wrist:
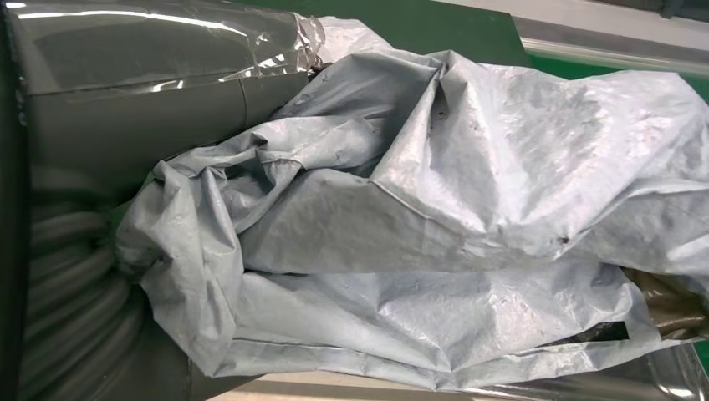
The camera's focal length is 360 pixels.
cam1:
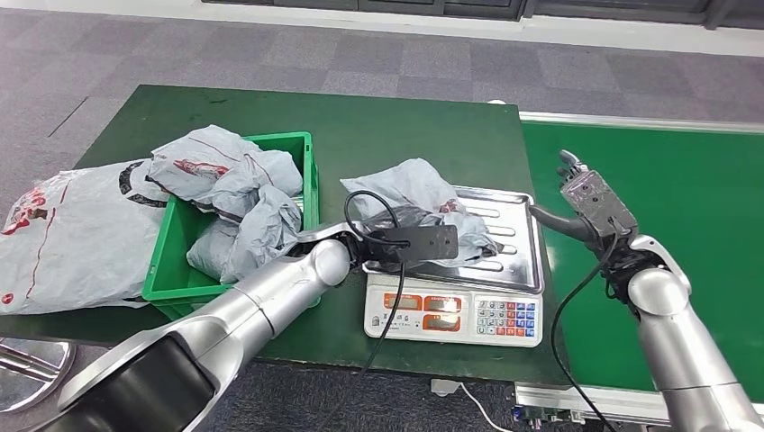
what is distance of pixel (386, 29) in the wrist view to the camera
approx. 58.0 centimetres
